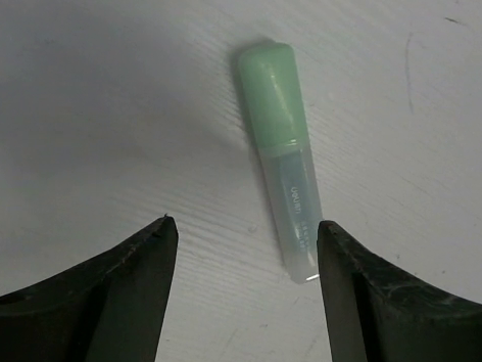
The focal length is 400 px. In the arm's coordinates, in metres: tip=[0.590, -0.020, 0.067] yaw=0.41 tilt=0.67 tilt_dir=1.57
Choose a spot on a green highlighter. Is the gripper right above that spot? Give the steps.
Green highlighter: pixel (269, 68)
Spot straight below the gripper: (220, 193)
Gap right in the picture ~ 0.018 m
Gap up in the picture ~ 0.057 m
Picture right, in the arm's axes = (cos(yaw), sin(yaw)) = (cos(0.41), sin(0.41)) = (0.917, 0.399)
Picture up, in the arm's axes = (-sin(yaw), cos(yaw)) = (-0.399, 0.917)
Move = gap right * picture right + gap up * picture up = 0.018 * (0.917, 0.399) + 0.057 * (-0.399, 0.917) = (-0.006, 0.059) m
Target = tip + move = (0.590, -0.020) + (-0.006, 0.059) = (0.584, 0.039) m
Distance to move = sqrt((-0.006)**2 + 0.059**2) = 0.059 m
Lined up (within 0.02 m)? 0.059 >= 0.02, so no
